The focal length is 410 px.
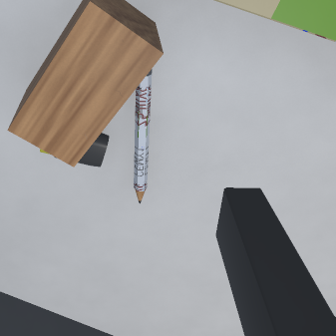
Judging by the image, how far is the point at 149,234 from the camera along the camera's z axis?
32.8 cm

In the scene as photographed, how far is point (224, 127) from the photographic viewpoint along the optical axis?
0.911ft

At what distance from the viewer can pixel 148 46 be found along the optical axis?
0.187 metres

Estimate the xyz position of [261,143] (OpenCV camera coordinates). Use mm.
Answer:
(63, -17, 288)

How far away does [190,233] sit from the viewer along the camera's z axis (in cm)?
33.1

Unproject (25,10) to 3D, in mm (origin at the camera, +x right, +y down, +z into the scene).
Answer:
(-80, -89, 219)

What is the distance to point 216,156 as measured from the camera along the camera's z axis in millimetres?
290

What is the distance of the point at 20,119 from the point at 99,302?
22.6cm

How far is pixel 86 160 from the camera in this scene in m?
0.267

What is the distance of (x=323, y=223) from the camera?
0.337 metres

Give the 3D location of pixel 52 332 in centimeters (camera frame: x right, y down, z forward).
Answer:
(-19.6, 27.9, 68.3)

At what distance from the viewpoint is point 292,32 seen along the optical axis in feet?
0.803

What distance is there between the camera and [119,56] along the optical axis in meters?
0.188
